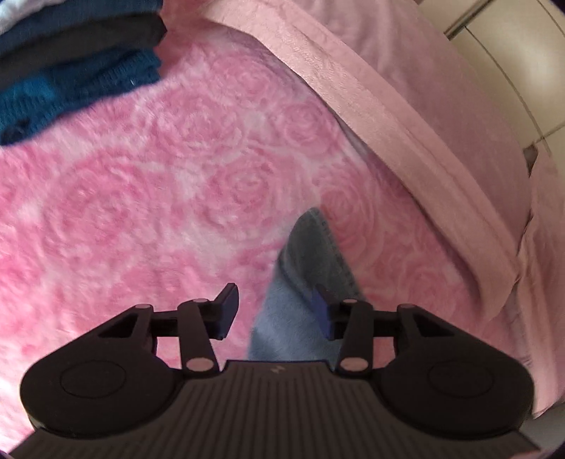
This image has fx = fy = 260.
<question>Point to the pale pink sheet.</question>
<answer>(x=405, y=117)</answer>
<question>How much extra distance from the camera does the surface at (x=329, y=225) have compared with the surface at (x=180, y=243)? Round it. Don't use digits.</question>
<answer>Three inches</answer>
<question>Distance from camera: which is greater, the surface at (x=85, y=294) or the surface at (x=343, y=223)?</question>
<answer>The surface at (x=343, y=223)</answer>
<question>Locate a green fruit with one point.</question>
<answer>No green fruit in this image</answer>
